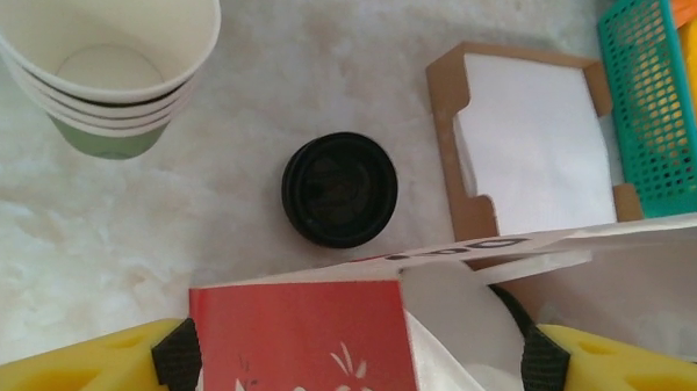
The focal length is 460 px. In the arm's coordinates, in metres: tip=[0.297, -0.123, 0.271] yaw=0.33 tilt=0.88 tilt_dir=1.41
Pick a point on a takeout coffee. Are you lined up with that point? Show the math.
Takeout coffee: pixel (338, 188)
Spot straight below the gripper: (173, 321)
Error right in the picture ~ 0.108 m
Error up in the picture ~ 0.103 m
Picture right, in the arm's axes = (cos(yaw), sin(yaw)) = (cos(0.33), sin(0.33)) = (0.946, 0.324)
Picture up, in the arm's axes = (-sin(yaw), cos(yaw)) = (-0.324, 0.946)
Move = error right * picture right + error up * picture up = 0.108 * (0.946, 0.324) + 0.103 * (-0.324, 0.946) = (0.069, 0.132) m
Target = tip + move = (0.297, -0.123) + (0.069, 0.132) = (0.366, 0.009) m
Distance to move = sqrt(0.069**2 + 0.132**2) = 0.149 m
Lined up (within 0.02 m)? 0.149 >= 0.02, so no
